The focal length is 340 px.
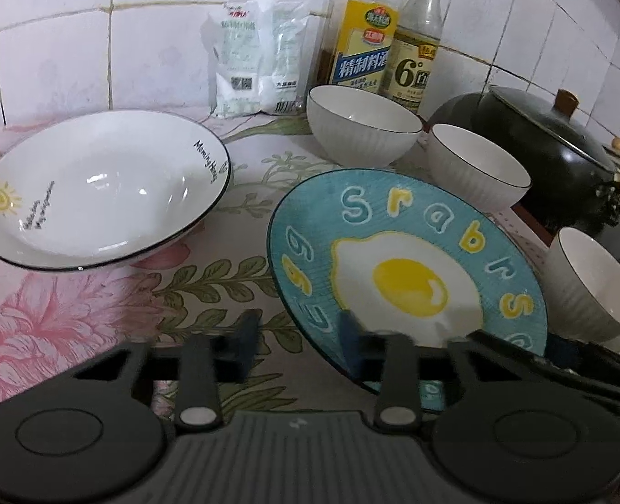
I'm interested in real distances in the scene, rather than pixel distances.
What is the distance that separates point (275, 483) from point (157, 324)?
0.146m

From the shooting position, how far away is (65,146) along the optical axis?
9.06 inches

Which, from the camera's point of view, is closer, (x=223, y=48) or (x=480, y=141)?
(x=223, y=48)

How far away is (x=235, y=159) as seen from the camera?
295 millimetres

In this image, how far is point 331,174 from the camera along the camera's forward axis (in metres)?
0.252

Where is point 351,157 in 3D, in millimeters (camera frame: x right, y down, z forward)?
(39, -89, 309)

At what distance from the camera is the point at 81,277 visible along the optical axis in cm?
17.3

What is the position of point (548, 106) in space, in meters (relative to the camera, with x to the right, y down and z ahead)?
(0.380, -0.224, 0.403)

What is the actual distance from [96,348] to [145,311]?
36mm

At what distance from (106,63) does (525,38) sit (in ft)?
2.315

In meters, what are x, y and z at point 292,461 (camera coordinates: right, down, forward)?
(-0.003, 0.036, 0.050)

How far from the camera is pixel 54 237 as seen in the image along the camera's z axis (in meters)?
0.181

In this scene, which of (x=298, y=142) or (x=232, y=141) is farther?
(x=298, y=142)

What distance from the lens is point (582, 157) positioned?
1.041 ft

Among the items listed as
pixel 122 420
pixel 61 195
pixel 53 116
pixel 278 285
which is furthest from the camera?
pixel 53 116

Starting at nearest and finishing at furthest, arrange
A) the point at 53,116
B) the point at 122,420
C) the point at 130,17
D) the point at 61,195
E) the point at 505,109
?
1. the point at 122,420
2. the point at 61,195
3. the point at 130,17
4. the point at 53,116
5. the point at 505,109

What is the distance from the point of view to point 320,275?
210 mm

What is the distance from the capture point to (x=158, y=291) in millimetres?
183

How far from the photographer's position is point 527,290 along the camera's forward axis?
0.213 metres

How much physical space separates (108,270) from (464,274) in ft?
0.823

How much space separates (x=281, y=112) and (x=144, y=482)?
1.299 feet

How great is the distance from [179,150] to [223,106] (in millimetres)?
120

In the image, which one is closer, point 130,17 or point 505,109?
point 130,17
